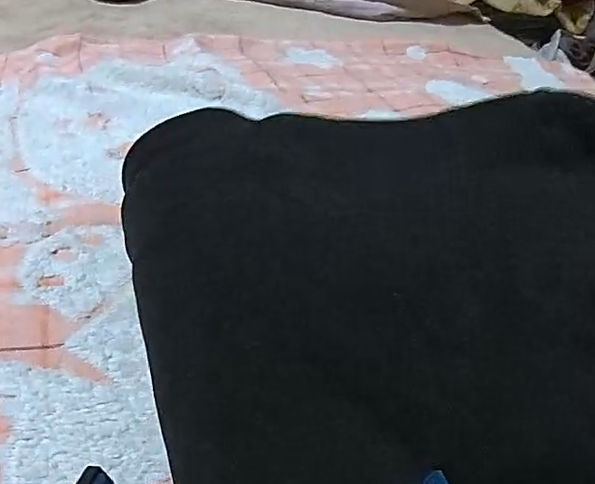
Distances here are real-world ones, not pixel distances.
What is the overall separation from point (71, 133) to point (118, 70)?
10.9 centimetres

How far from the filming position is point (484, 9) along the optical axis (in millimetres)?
1465

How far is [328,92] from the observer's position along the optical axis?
447mm

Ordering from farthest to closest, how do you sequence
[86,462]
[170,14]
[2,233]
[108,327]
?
1. [170,14]
2. [2,233]
3. [108,327]
4. [86,462]

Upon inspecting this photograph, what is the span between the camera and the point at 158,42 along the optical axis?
0.519 meters

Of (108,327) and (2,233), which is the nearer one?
(108,327)

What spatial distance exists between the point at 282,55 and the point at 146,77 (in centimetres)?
15.3

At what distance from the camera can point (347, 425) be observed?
14.2 centimetres

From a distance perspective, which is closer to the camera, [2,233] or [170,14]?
[2,233]

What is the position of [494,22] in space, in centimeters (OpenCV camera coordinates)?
(57.6, -66.6, 148.9)

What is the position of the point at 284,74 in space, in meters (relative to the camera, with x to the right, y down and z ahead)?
(-0.010, -0.146, 0.469)

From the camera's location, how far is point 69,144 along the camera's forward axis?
33.0cm

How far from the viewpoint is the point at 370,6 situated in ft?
2.347

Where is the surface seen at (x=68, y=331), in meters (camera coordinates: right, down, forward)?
(-0.092, 0.034, 0.208)

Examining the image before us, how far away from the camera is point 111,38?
52.9cm

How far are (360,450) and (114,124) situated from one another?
0.954 ft

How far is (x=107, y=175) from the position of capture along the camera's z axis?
12.01 inches

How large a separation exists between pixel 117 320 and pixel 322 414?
0.108 metres

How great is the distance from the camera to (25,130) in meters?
0.343

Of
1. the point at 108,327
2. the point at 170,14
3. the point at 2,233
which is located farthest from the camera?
the point at 170,14

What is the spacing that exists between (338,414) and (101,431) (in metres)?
0.086

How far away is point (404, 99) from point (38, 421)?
15.16 inches

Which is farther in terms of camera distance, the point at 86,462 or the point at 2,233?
the point at 2,233
